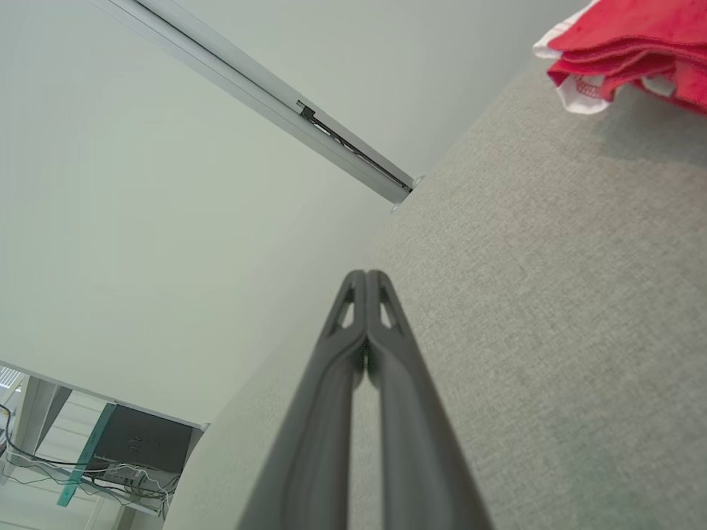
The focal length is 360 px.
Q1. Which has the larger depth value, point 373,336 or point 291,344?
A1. Point 291,344

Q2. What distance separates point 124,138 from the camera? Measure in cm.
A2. 64.7 cm

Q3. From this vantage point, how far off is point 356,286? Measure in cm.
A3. 9.0 cm

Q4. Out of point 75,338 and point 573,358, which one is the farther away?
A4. Point 75,338

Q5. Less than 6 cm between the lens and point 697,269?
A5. No

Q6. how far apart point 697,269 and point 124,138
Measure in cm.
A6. 78.0 cm

